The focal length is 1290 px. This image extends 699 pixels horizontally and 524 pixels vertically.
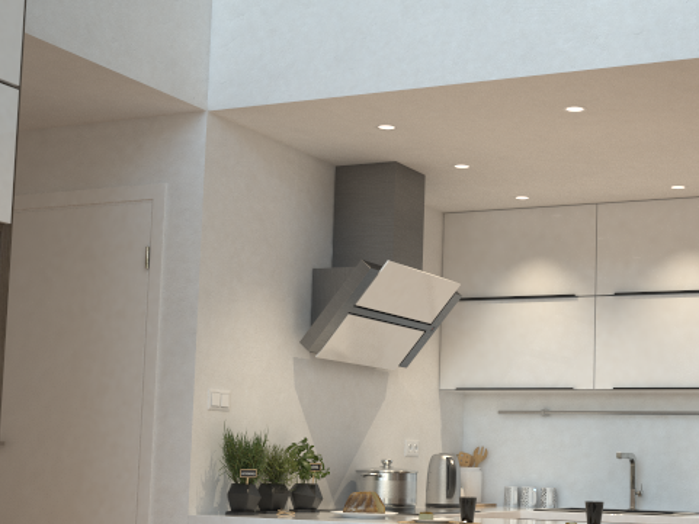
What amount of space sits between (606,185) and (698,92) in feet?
5.08

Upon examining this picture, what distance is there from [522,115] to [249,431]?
65.8 inches

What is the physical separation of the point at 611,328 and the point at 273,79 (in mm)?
2303

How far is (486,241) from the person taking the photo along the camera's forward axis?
6.74 meters

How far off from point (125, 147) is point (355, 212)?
1088mm

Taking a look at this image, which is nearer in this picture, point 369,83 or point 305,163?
point 369,83

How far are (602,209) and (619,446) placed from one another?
1.23m

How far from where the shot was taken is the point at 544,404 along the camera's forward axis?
22.2ft

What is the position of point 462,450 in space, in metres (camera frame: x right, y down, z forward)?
(0.62, 1.03, 6.97)

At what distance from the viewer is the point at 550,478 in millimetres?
6689

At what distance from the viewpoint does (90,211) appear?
5.34 m

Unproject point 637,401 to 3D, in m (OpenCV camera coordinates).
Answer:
(1.48, 0.72, 6.51)

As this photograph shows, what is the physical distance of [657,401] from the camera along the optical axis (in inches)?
254

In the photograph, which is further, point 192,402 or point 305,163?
point 305,163

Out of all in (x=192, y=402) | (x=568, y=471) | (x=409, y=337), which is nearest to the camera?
(x=192, y=402)

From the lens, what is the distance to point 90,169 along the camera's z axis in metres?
5.37

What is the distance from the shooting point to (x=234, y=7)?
5.13 metres

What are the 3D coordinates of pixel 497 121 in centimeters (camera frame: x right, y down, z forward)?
(58, -55, 504)

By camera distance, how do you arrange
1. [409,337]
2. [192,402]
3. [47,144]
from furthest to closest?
[409,337] > [47,144] > [192,402]

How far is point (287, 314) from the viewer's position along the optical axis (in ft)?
18.2

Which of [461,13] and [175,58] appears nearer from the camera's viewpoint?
[461,13]

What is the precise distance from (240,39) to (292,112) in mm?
340

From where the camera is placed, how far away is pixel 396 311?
5808mm
